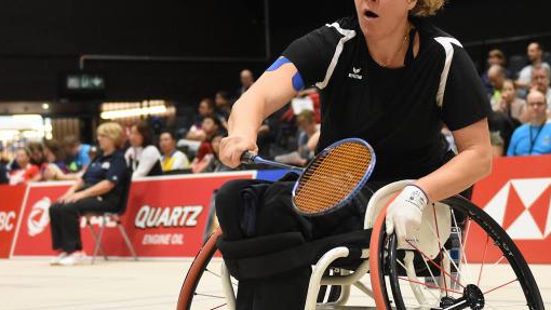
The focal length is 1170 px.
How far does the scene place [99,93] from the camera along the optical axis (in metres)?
22.6

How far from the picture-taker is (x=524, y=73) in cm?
1416

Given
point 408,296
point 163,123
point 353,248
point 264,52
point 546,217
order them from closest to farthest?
point 353,248, point 408,296, point 546,217, point 163,123, point 264,52

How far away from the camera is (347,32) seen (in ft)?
10.9

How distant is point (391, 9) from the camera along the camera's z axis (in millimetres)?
3232

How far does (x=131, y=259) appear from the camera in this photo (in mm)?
12961

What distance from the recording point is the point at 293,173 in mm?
3142

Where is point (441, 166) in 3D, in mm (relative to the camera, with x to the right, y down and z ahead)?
(461, 33, 3238)

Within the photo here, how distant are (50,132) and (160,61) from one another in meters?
2.64

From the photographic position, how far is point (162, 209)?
41.8 feet

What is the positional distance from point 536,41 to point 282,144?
4776 millimetres

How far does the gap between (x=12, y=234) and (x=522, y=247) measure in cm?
738

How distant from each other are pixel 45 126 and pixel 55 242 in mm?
10559

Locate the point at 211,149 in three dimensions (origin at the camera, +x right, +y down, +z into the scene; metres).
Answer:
(-0.75, -0.06, 13.63)

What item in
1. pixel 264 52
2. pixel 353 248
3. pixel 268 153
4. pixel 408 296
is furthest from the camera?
pixel 264 52

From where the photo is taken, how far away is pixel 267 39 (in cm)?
2478

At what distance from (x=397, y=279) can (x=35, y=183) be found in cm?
1213

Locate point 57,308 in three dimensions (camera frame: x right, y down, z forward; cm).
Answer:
(-132, 93, 715)

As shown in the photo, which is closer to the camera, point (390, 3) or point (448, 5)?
point (390, 3)

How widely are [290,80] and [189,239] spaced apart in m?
9.15

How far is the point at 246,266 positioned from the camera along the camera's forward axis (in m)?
2.88

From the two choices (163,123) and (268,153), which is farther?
(163,123)

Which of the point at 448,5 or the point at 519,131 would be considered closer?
the point at 519,131
